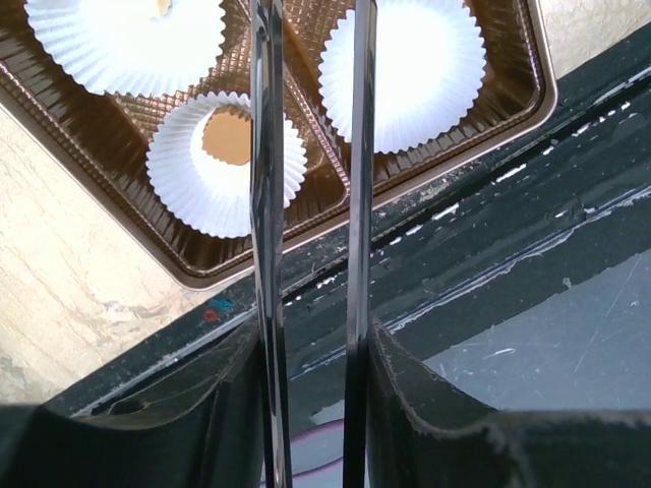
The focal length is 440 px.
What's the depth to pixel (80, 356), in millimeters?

333 mm.

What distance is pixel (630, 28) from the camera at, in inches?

8.8 in.

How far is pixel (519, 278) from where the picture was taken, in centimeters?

30.3 cm.

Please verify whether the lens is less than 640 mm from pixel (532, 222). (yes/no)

Yes.

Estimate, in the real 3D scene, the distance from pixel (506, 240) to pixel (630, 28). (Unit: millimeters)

134 mm.

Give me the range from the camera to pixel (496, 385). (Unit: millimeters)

367 mm.

